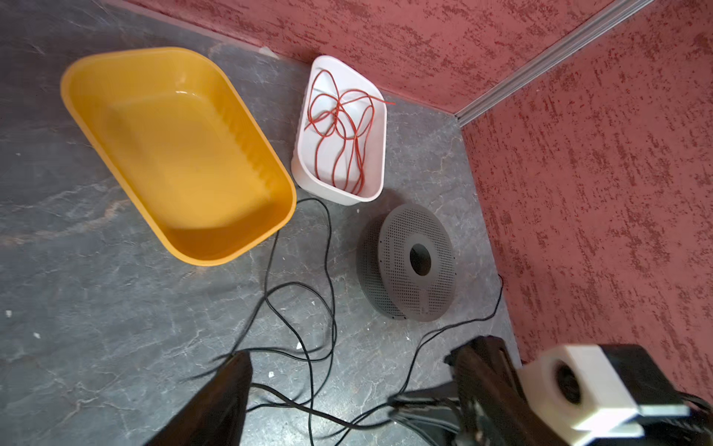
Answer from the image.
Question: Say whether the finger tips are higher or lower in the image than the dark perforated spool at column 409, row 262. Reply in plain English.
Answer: In the image, the finger tips appear lower than the dark perforated spool at column 409, row 262.

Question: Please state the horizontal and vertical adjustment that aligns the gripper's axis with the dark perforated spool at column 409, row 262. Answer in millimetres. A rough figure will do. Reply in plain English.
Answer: The sideways and vertical offset from the gripper's axis to the dark perforated spool at column 409, row 262 is 101 mm right and 168 mm down.

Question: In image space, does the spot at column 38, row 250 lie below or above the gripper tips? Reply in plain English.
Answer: The spot at column 38, row 250 appears above the gripper tips in the picture.

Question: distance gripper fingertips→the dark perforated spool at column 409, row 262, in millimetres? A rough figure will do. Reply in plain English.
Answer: From the fingertips, the distance to the dark perforated spool at column 409, row 262 comes to 357 mm.

